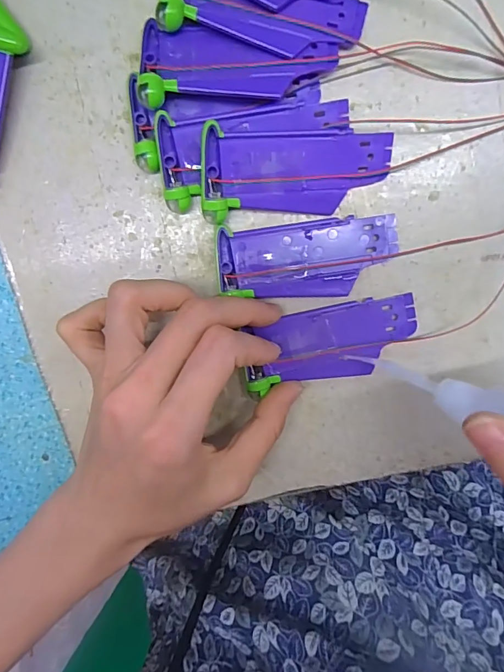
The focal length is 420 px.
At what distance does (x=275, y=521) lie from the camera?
0.349 meters

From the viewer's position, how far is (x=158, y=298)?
17.9 cm

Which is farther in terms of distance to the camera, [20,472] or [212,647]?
[212,647]

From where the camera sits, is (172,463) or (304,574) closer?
(172,463)

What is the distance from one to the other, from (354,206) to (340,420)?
4.43 inches

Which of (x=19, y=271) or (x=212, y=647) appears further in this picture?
(x=212, y=647)

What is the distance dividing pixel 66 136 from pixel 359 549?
12.48 inches

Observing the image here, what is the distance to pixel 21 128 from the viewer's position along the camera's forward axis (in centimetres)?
19.8

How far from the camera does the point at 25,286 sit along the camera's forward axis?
0.701ft

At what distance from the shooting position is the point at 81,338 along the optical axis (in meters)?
0.187

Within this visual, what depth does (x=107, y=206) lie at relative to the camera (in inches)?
8.15

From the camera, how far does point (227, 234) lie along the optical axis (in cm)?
20.7

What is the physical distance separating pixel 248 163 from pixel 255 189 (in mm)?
13

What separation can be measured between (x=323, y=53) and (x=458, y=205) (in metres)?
0.099

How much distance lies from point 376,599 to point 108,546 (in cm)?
18.2

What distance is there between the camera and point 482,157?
205 mm

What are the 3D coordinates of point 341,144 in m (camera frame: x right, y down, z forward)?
(0.042, -0.091, 0.193)

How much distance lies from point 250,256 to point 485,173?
0.123 m

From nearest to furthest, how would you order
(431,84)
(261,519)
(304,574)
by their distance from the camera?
(431,84), (304,574), (261,519)

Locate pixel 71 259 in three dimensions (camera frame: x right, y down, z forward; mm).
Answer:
(-93, -40, 211)

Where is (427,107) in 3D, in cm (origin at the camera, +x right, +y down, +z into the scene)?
(8.5, -11.1, 20.0)

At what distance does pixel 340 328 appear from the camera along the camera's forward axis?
21.8cm

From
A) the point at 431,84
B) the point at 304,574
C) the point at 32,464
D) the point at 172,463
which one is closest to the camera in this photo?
the point at 172,463
